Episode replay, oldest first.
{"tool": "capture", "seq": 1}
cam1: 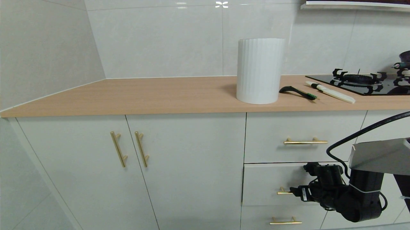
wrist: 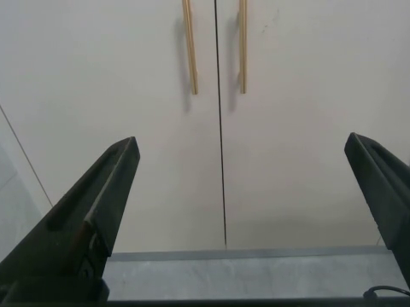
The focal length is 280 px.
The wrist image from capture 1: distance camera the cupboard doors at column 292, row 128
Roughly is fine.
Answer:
Around 51 centimetres.
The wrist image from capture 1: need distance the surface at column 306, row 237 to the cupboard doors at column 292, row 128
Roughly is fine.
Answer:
Around 33 centimetres.
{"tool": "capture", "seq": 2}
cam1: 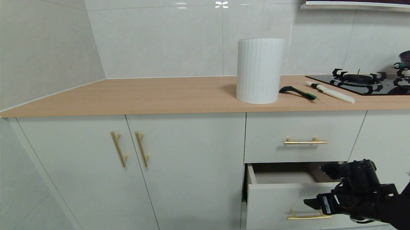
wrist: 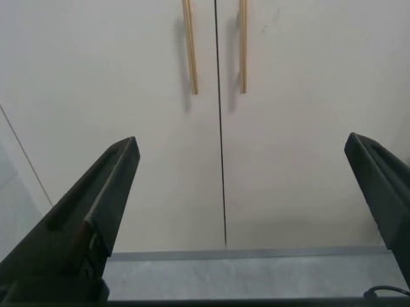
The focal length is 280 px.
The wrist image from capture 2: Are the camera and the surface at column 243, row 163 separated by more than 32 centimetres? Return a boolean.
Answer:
True
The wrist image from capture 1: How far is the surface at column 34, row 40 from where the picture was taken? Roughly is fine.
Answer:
Around 45 centimetres.
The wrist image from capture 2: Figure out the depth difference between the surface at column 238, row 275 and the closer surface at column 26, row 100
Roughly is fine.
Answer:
Around 27 centimetres.
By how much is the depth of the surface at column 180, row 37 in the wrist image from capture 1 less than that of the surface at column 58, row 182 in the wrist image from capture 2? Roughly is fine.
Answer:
17 centimetres.
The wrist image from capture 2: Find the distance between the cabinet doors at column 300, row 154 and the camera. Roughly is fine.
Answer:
Around 55 centimetres.
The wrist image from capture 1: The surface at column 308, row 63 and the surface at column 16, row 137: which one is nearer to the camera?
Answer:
The surface at column 308, row 63.
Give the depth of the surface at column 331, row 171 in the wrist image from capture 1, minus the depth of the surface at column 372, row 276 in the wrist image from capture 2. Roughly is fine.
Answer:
-18 centimetres.
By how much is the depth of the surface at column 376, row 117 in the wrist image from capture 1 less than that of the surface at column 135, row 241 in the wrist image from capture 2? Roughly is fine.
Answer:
22 centimetres.
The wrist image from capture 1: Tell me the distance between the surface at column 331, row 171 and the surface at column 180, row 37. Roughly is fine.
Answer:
Around 39 centimetres.
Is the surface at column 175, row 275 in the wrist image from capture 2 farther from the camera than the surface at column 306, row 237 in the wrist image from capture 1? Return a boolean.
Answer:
True
